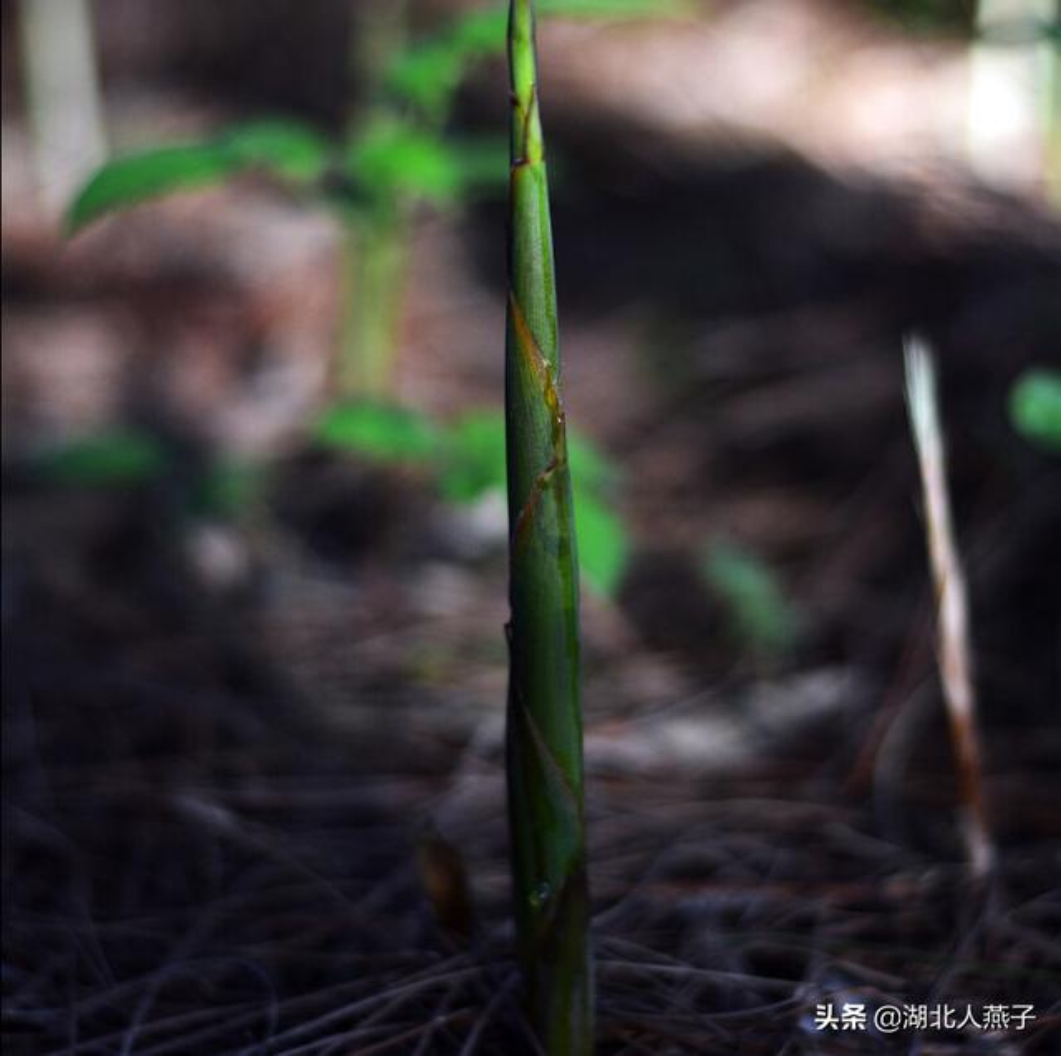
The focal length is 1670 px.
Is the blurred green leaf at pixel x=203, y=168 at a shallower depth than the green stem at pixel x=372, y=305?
Yes
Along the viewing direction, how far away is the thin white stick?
Around 0.423m
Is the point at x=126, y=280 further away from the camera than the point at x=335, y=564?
Yes
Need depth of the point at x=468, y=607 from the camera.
Around 0.564m
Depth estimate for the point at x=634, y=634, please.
Around 0.551m
